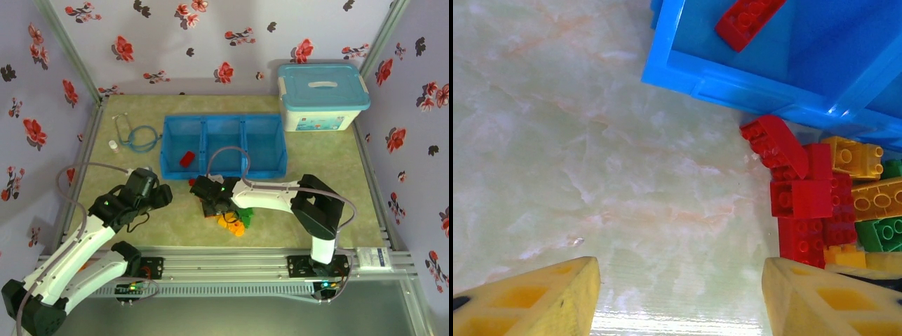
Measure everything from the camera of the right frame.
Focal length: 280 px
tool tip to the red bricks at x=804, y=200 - 16.7 centimeters.
